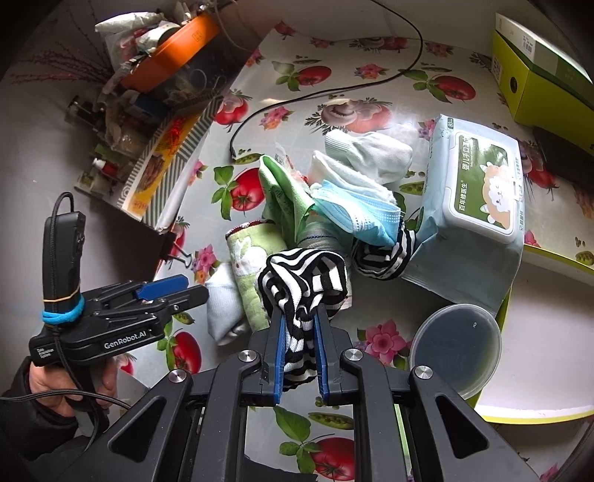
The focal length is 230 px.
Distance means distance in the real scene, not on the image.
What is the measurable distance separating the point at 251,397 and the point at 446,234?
0.509 ft

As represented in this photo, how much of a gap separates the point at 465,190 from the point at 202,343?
333 mm

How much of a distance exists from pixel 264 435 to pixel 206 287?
188 millimetres

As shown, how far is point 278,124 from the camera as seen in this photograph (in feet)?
1.038

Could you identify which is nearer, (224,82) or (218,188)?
(218,188)

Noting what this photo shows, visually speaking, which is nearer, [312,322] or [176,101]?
[312,322]

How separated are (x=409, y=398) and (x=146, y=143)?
2.486 feet

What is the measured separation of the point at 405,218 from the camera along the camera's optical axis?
0.209m

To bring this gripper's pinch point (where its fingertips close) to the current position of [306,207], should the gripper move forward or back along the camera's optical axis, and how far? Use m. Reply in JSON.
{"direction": "forward", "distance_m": 0.057}

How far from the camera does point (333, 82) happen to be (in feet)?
0.985

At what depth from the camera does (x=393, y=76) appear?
256 mm

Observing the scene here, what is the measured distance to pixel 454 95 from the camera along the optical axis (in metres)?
0.210

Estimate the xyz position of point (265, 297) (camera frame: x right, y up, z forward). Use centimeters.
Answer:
(-1.8, -2.6, 12.9)

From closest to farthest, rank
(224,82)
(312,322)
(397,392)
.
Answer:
(397,392), (312,322), (224,82)

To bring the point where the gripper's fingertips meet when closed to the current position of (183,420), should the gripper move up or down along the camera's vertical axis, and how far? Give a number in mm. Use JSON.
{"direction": "down", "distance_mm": 17}

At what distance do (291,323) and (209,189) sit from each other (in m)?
0.300

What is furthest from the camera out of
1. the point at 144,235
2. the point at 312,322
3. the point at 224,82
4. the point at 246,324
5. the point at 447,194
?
the point at 144,235

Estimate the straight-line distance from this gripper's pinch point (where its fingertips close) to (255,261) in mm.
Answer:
96

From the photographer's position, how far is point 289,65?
1.119 feet

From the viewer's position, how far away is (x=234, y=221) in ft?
0.975

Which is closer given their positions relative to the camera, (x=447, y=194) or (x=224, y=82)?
(x=447, y=194)

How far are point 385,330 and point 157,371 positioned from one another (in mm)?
353

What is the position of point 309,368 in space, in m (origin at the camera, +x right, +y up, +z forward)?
(0.006, -0.061, 0.108)

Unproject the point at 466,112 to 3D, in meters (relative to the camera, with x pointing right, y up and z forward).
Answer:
(0.229, 0.189, 0.199)

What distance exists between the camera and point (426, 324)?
127mm

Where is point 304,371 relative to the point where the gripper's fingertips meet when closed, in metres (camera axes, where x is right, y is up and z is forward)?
(0.003, -0.026, -0.022)

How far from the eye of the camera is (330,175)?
0.686 ft
